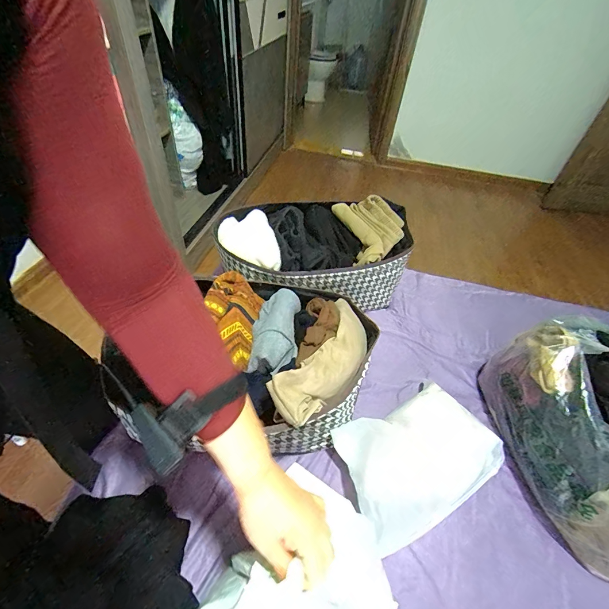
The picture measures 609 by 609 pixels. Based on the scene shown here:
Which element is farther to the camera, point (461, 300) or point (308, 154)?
point (308, 154)

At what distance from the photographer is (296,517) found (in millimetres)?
327

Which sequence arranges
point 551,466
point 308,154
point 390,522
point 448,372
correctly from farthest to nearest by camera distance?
point 308,154
point 448,372
point 551,466
point 390,522

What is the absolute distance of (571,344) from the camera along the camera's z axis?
2.017ft

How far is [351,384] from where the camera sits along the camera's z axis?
1.911 ft

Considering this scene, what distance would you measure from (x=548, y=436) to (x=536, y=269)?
185.4 cm

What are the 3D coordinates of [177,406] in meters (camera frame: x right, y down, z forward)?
(-0.116, 0.093, 0.304)

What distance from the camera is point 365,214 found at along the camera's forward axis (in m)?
0.87

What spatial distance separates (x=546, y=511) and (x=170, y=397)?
0.68 metres

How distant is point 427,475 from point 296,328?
0.35 m

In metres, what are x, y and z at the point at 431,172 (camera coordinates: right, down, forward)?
(0.939, -0.977, 2.460)

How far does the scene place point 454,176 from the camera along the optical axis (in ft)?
7.52

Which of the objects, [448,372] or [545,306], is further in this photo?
[545,306]

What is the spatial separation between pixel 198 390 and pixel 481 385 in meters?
0.71

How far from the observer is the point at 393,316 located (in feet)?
3.02

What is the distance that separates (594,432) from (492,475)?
18.5 centimetres

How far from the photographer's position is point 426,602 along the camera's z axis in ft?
1.66

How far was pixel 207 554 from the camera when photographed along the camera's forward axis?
518mm

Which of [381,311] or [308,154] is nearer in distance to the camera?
[381,311]

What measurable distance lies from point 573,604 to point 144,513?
0.69 meters

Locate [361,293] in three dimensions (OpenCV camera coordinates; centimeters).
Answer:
(14.7, -2.7, 85.0)

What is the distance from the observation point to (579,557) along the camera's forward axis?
56.2 centimetres

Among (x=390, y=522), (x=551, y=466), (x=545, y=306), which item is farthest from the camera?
(x=545, y=306)
